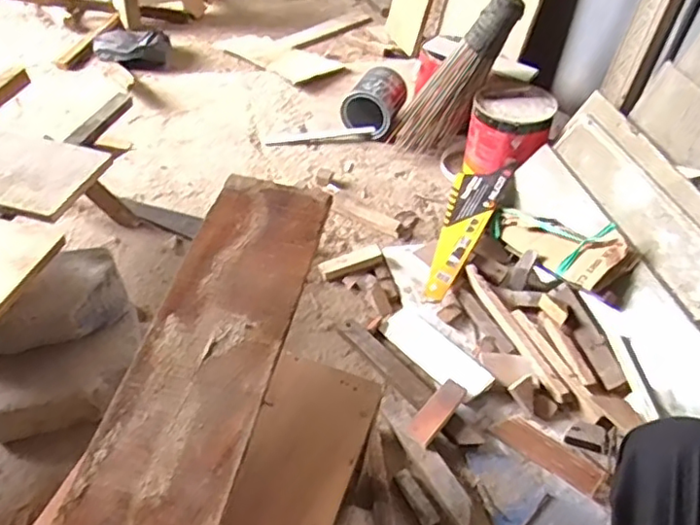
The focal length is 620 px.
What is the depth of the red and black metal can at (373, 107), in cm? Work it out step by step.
Endpoints: (387, 66), (357, 128)
Physical size ≈ 14.7 cm
Size in the image = sqrt((387 - 357)^2 + (128 - 66)^2) = 69 px
Depth = focal length * physical size / size in the image = 620 * 14.7 / 69 = 132.1 cm
